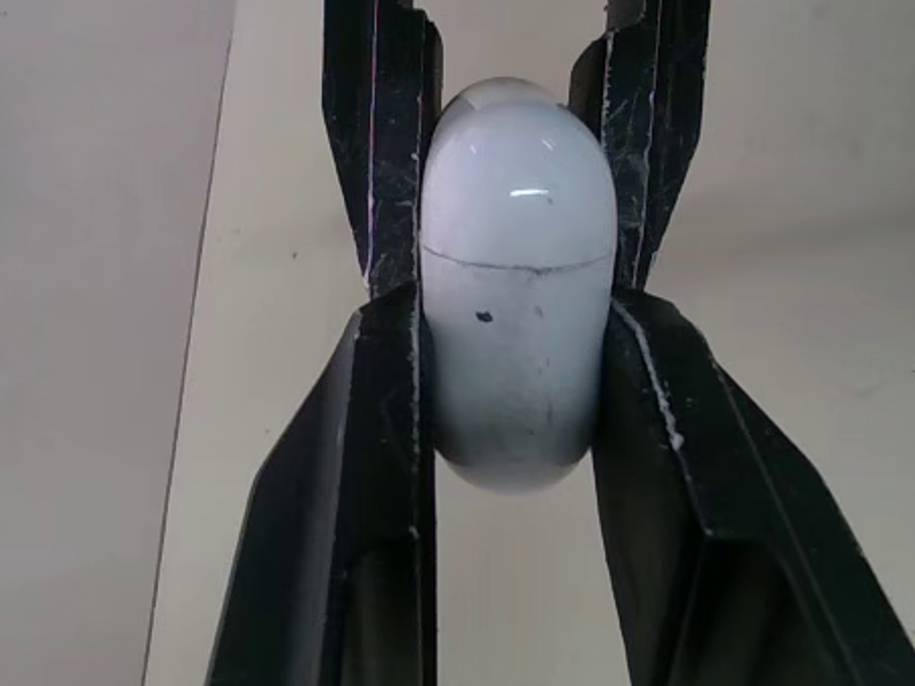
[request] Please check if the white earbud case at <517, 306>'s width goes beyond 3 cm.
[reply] no
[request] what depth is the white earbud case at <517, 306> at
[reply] roughly 8 cm
